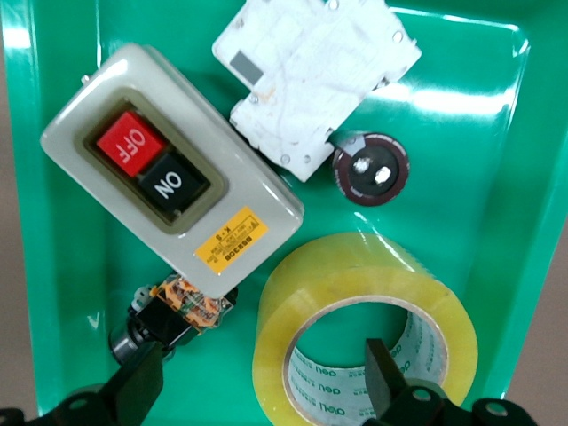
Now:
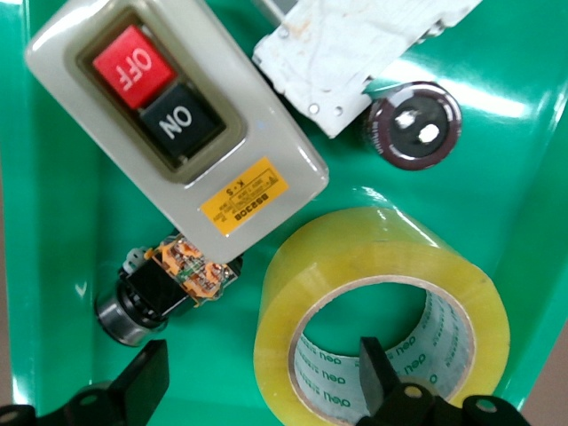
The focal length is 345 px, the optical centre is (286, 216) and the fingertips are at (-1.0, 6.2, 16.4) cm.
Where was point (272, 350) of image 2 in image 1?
[268, 369]
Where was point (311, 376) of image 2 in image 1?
[307, 389]
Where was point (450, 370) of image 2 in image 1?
[430, 374]
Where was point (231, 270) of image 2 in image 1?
[227, 300]
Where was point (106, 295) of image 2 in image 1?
[118, 330]
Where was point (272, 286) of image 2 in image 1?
[265, 311]
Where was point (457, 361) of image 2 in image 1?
[435, 366]
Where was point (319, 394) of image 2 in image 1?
[315, 405]
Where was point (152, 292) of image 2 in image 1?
[158, 325]
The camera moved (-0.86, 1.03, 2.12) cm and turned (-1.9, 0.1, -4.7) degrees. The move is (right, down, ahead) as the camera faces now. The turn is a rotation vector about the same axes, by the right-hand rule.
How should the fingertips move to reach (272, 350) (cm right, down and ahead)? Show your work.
In image 1: (268, 369)
Lens distortion: small
Corrected for the turn = (268, 369) rotated by (1.9, -0.1, 4.7) degrees = (256, 354)
Shift in x = 256 - 272 = -16 px
Pixels from centre = 256 - 286 = -30 px
Depth = (focal length * move right - pixels from centre * move ahead) / shift = (345 * (-0.86) - (-30) * 2.12) / (-16) = (-296.7 - (-63.6)) / (-16) = -233.1 / (-16) = 14.6 cm
Right of the camera = (x - centre x) * depth / focal length = (272 - 286) * 14.6 / 345 = -0.6 cm
Down from the camera = (y - centre y) * depth / focal length = (350 - 216) * 14.6 / 345 = 5.7 cm
Offset = (right, down, depth) - fingertips = (-0.6, 5.7, 14.6) - (-1.0, 6.2, 16.4) = (0.4, -0.5, -1.8) cm
Would closing now pinch that exact spot? yes
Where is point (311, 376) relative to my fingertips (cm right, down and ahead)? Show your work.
In image 1: (307, 389)
Lens distortion: small
Corrected for the turn = (307, 389) rotated by (1.9, -0.1, 4.7) degrees = (293, 376)
Shift in x = 293 - 311 = -18 px
Pixels from centre = 293 - 286 = 7 px
Depth = (focal length * move right - pixels from centre * move ahead) / shift = (345 * (-0.86) - 7 * 2.12) / (-18) = (-296.7 - 14.84) / (-18) = -311.54 / (-18) = 17.3 cm
Right of the camera = (x - centre x) * depth / focal length = (311 - 286) * 17.3 / 345 = 1.3 cm
Down from the camera = (y - centre y) * depth / focal length = (376 - 216) * 17.3 / 345 = 8.0 cm
Offset = (right, down, depth) - fingertips = (1.3, 8.0, 17.3) - (-1.0, 6.2, 16.4) = (2.3, 1.8, 0.9) cm
Would closing now pinch that exact spot? no
